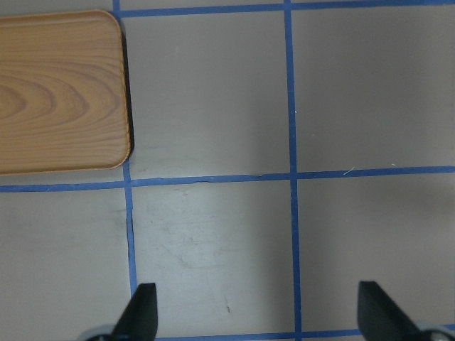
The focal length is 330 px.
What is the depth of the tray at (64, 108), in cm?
46.8
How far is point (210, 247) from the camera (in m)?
0.48
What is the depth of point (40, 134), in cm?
47.3
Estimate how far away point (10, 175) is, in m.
0.47
